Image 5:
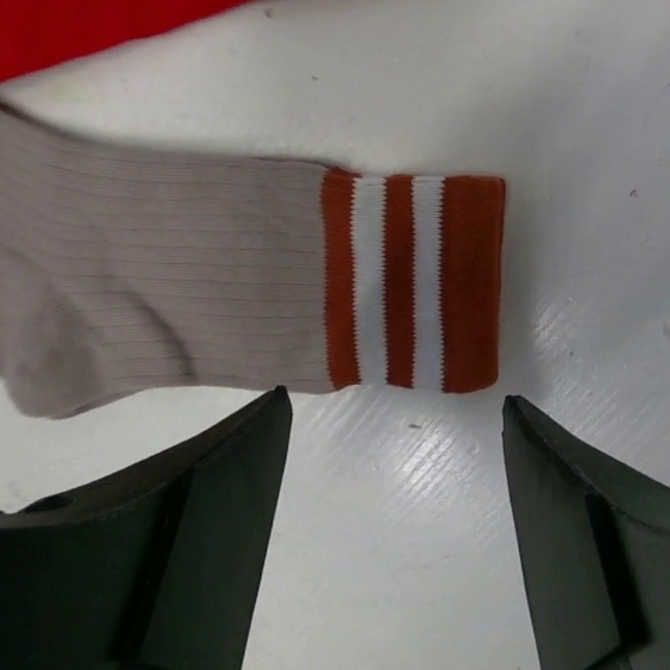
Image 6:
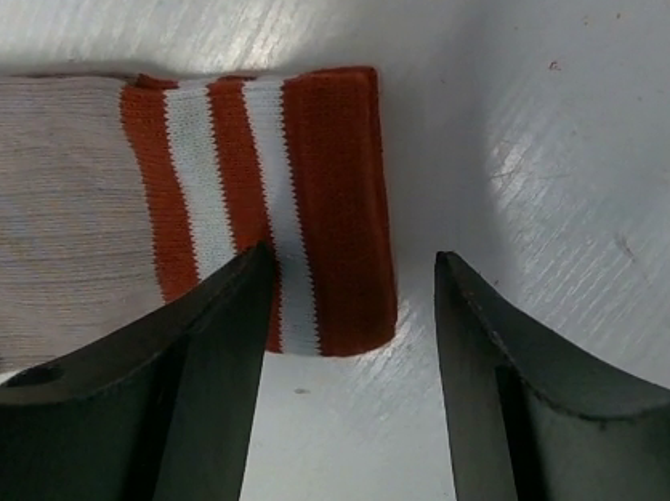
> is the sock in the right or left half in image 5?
left
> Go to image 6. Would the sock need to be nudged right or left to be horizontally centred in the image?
right
